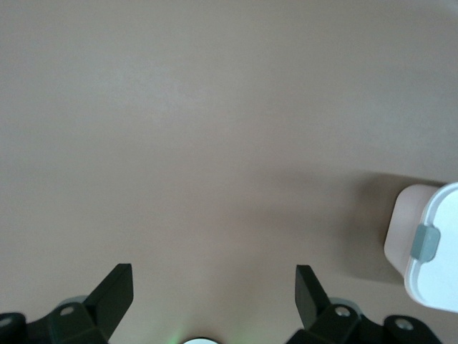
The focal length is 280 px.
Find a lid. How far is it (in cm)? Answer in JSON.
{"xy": [431, 274], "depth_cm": 49.3}
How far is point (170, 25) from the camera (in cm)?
57.6
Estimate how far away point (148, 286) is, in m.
0.667
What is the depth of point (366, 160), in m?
0.611
